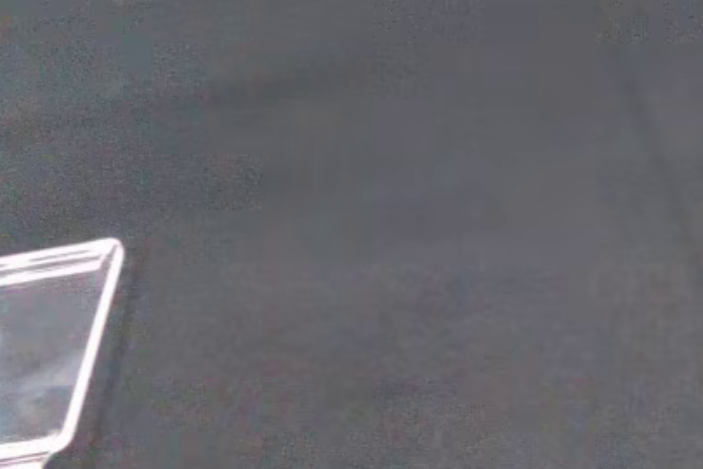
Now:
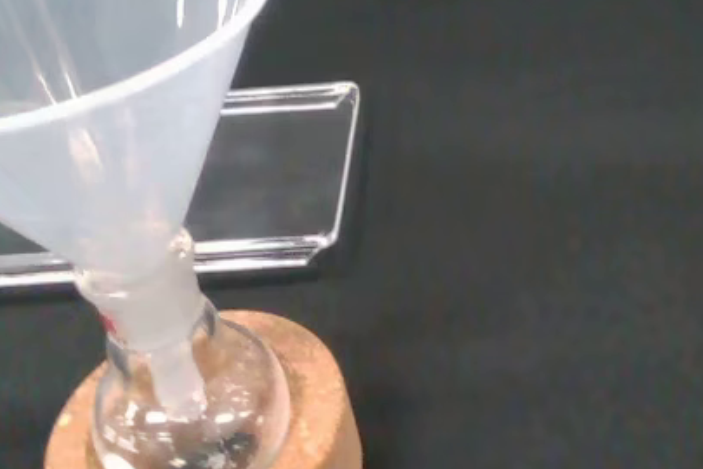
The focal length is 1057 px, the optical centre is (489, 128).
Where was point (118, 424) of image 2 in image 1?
out of view
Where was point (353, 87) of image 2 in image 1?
[115, 244]
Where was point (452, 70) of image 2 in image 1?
[230, 210]
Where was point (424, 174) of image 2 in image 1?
[184, 342]
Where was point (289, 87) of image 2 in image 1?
[43, 252]
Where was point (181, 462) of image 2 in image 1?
out of view
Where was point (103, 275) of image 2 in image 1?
out of view
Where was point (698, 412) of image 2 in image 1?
out of view
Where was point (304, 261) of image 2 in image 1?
out of view
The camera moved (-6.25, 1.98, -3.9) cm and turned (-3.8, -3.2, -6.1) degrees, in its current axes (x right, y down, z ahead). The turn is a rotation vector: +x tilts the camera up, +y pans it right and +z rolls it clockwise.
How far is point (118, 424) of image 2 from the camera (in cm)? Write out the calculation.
Same point in image 1: out of view, so can't triangulate
Depth by eye ~ 26.6 cm
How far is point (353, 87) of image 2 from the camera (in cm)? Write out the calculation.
Same point in image 1: (115, 244)
Lens distortion: small
Corrected for the turn = (115, 244) rotated by (3.8, 3.2, 6.1) degrees = (175, 136)
Parallax in x = 175 - 353 = -178 px
Pixels from centre = 175 - 489 = -314 px
Depth = (focal length * move right - pixels from centre * move ahead) / parallax = (1057 * (-6.25) - (-314) * (-3.9)) / (-178) = (-6606.25 - 1224.6) / (-178) = -7830.85 / (-178) = 44.0 cm
